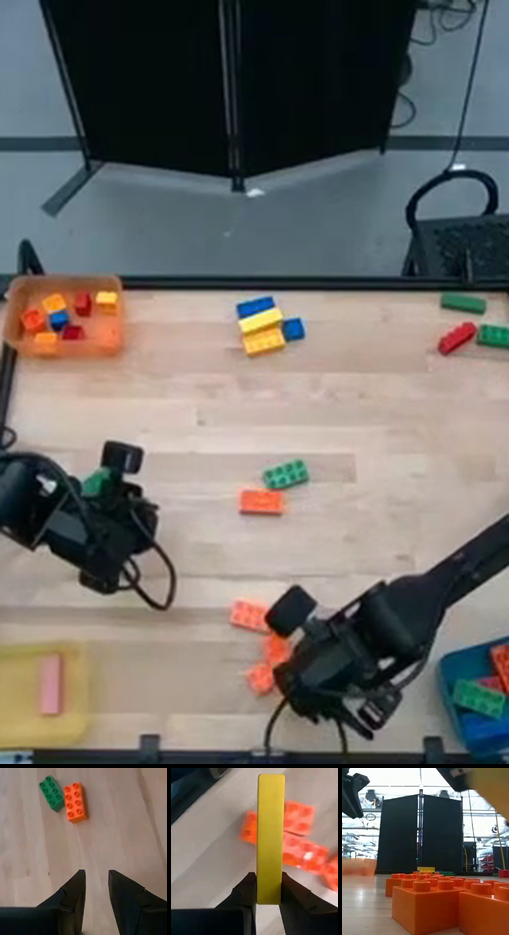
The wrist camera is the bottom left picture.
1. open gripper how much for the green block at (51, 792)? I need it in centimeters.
About 3.4 cm across.
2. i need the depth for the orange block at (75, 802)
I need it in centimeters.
I'd estimate 25.1 cm.
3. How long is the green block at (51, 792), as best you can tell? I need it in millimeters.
67 mm, roughly.
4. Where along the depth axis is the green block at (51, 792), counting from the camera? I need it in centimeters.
27.7 cm, roughly.
